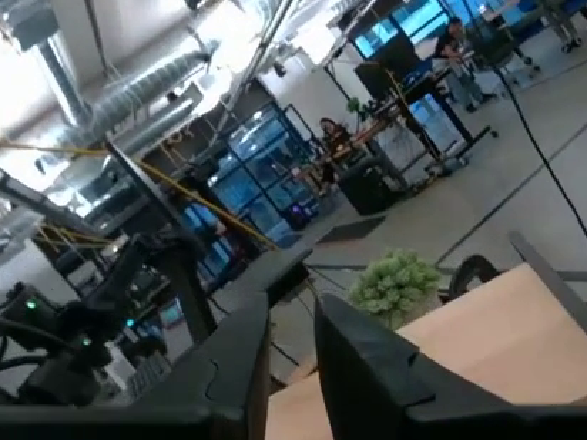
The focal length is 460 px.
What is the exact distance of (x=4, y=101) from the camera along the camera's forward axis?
10.729 ft

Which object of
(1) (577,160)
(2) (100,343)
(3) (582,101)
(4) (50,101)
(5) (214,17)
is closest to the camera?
(2) (100,343)

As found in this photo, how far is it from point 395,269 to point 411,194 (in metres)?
4.411

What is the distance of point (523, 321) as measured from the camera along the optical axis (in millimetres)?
387

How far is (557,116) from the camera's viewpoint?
414.5 centimetres

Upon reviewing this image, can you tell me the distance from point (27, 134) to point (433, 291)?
13.215 feet

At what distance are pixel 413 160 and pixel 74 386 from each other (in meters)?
4.992

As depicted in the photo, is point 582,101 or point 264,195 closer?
point 582,101

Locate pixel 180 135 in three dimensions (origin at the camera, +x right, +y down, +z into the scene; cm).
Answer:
(-126.8, -93.5, 507.5)

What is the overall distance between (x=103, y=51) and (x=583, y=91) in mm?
4181

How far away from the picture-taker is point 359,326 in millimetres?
86

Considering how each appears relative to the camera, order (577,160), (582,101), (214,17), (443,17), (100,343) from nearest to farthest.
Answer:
1. (100,343)
2. (577,160)
3. (582,101)
4. (214,17)
5. (443,17)

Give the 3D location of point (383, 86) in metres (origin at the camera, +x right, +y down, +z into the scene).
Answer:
(0.889, -1.335, 4.730)

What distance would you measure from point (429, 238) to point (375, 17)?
8.738ft

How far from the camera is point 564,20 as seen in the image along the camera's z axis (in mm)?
5046

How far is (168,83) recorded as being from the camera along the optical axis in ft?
14.912

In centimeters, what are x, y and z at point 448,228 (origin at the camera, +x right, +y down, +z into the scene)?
(115.4, 6.6, 358.9)

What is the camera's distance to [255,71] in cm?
510.0

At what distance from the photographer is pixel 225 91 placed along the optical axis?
16.681ft

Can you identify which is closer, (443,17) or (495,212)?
(495,212)

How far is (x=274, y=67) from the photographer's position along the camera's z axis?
16.778ft

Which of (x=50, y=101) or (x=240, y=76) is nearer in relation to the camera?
(x=50, y=101)

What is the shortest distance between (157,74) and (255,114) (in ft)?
3.946
